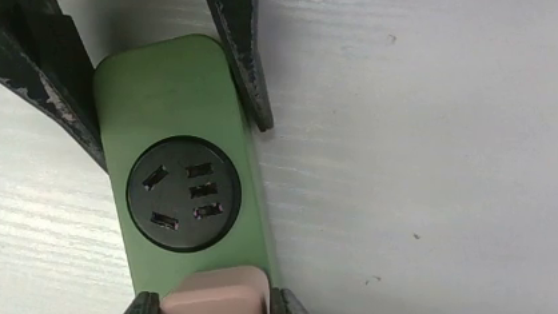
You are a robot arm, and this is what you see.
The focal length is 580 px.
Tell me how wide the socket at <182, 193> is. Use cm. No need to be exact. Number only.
4
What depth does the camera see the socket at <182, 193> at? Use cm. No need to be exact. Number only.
18
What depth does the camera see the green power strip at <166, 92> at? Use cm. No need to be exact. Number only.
18
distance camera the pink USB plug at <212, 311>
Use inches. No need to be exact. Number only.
5
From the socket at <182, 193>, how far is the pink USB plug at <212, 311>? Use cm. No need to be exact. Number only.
6
